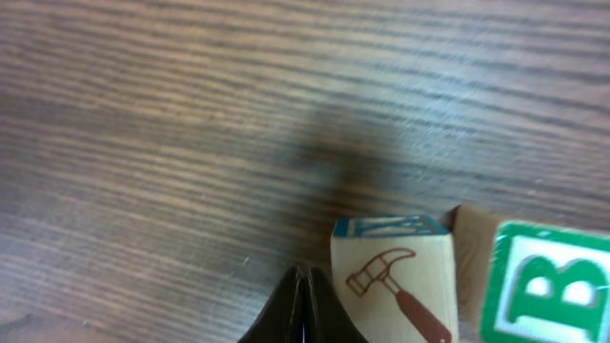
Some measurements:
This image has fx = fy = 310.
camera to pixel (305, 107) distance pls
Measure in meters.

0.108 metres.

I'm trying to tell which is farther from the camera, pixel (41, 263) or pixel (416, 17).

Pixel (41, 263).

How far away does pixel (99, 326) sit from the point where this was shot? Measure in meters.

0.125 metres.

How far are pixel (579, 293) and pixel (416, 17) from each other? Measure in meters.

0.087 metres.

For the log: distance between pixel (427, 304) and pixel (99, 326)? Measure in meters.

0.128 metres.

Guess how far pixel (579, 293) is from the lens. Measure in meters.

0.067 metres.

